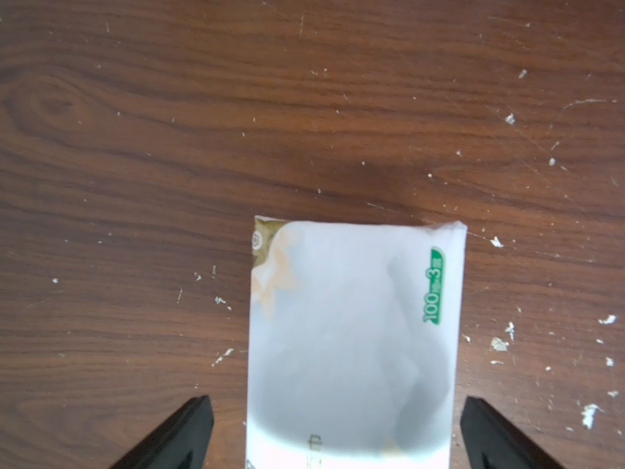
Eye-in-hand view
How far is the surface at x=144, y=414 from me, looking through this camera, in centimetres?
16.3 centimetres

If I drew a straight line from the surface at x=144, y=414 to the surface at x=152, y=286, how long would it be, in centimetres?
7.4 centimetres

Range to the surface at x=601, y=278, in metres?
0.140 metres

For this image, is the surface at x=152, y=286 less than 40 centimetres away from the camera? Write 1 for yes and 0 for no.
1

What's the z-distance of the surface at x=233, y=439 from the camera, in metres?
0.158 metres

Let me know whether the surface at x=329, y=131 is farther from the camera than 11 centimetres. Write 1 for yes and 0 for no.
1

